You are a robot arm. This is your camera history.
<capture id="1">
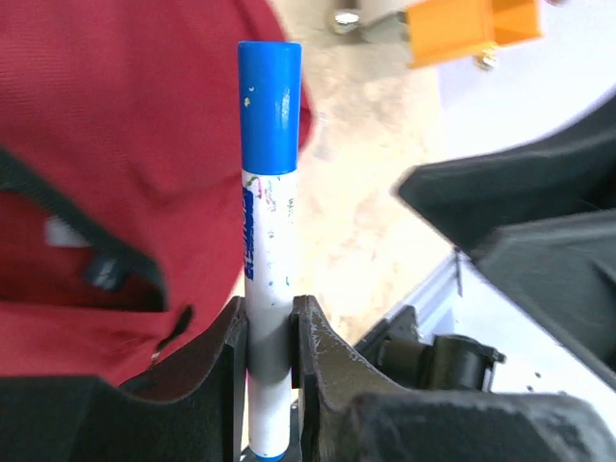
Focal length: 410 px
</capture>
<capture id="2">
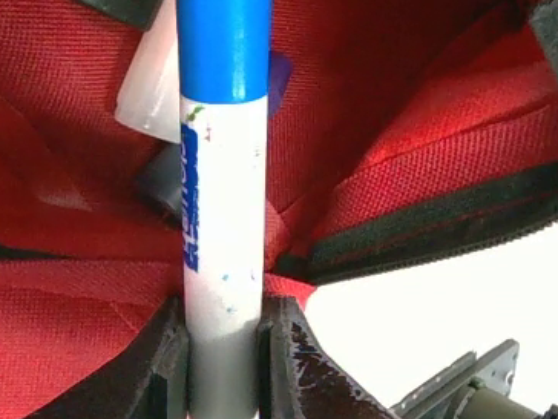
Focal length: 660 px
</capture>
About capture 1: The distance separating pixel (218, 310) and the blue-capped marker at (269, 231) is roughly 19.9 centimeters.
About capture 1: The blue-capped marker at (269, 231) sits 11.2 centimeters from the camera.
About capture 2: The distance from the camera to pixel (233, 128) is 10.6 centimeters.
